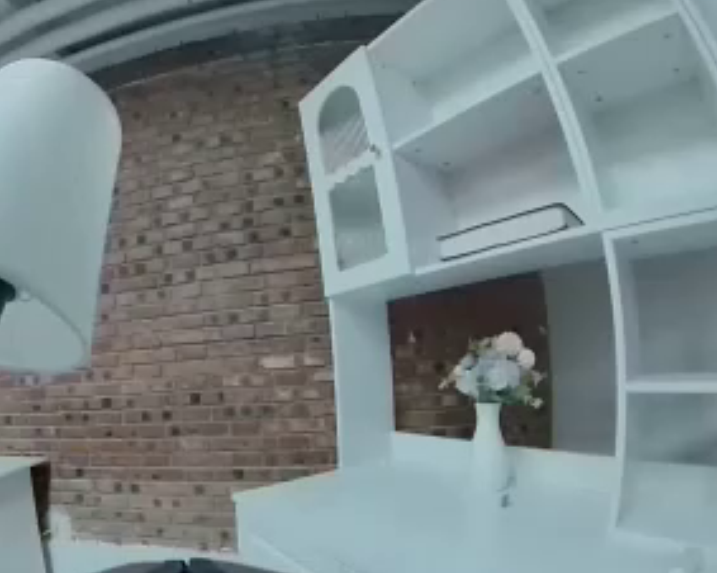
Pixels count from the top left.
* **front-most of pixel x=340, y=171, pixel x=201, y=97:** Pixel x=340, y=171.
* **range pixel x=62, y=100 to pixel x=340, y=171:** 96 cm.
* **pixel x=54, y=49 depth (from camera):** 124 cm.
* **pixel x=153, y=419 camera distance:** 119 cm.
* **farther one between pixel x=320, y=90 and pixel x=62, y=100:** Pixel x=320, y=90.
